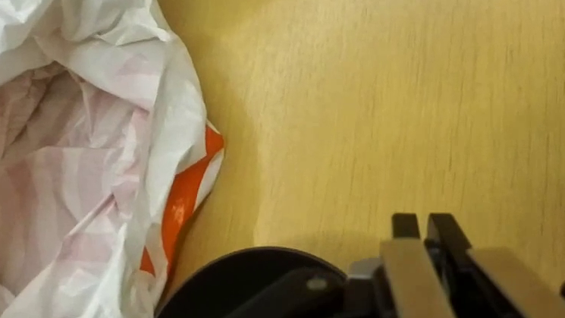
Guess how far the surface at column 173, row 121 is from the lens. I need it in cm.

41.8

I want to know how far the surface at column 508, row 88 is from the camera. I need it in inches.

13.2

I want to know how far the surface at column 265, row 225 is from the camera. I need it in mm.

394

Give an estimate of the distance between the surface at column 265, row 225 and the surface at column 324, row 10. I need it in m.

0.171

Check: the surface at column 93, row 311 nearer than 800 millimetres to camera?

yes

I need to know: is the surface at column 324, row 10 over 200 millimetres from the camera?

yes

